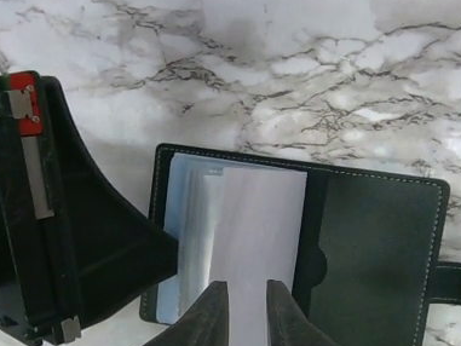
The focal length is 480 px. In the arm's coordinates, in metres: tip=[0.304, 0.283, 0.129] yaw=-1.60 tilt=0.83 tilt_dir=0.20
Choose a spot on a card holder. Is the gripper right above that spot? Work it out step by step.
Card holder: at (368, 280)
Spot straight below the gripper: (300, 254)
Gap right in the image ~ 0.034 m
Gap up in the image ~ -0.013 m
Image right, in the arm's axes = (cos(yaw), sin(yaw)) = (cos(-1.60), sin(-1.60)) = (-0.029, -1.000)
Image up, in the arm's axes = (-sin(yaw), cos(yaw)) = (1.000, -0.029)
Move = gap right * image right + gap up * image up = 0.034 * (-0.029, -1.000) + (-0.013) * (1.000, -0.029) = (-0.014, -0.034) m
Goal = tip + move = (0.304, 0.283) + (-0.014, -0.034) = (0.290, 0.249) m
Distance to move = sqrt((-0.014)**2 + (-0.034)**2) = 0.037 m
Lined up (within 0.02 m)? 0.037 >= 0.02, so no
